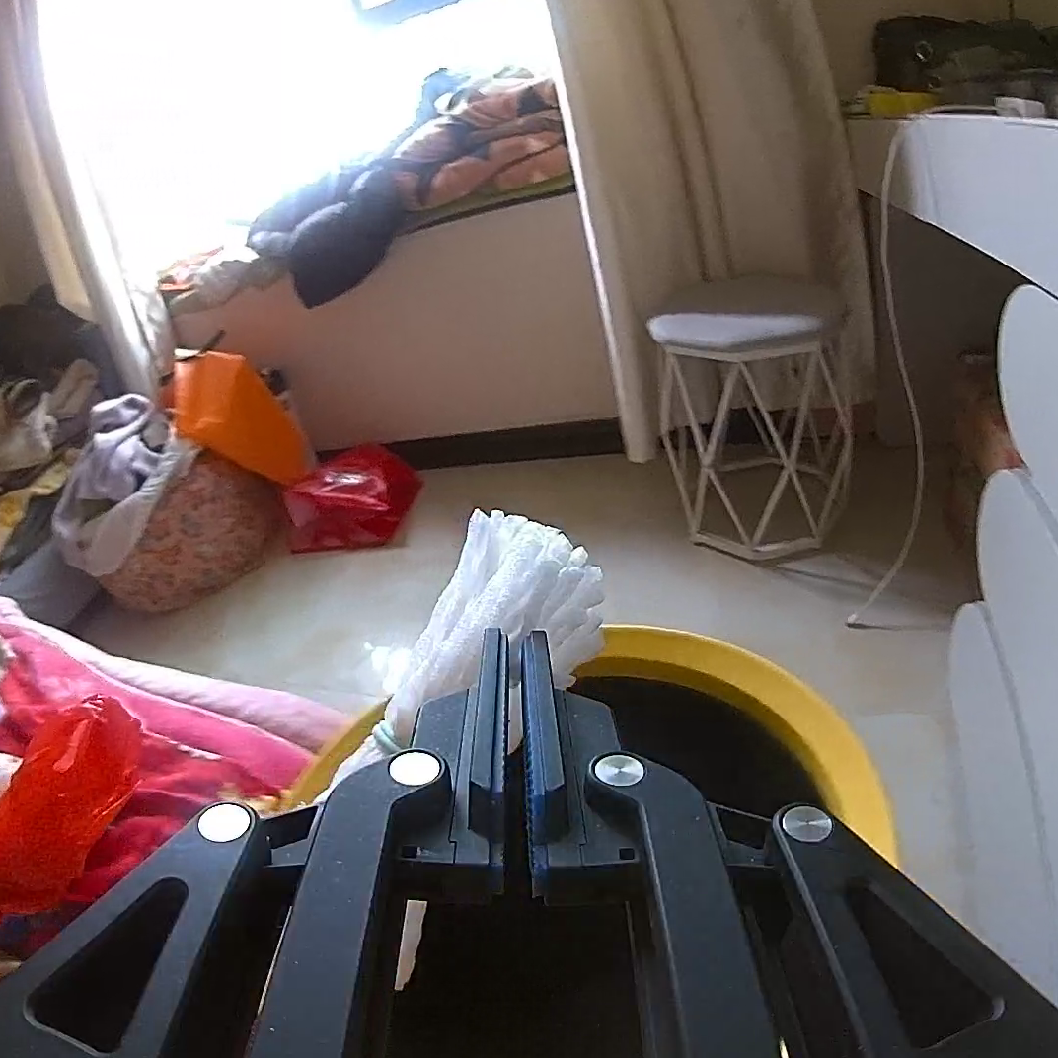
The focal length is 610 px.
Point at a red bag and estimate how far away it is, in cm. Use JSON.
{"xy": [356, 499], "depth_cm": 145.0}
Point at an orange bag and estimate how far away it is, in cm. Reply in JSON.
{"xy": [224, 406], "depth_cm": 138.0}
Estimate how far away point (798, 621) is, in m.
0.899
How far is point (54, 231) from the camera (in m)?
1.347
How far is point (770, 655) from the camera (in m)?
0.863
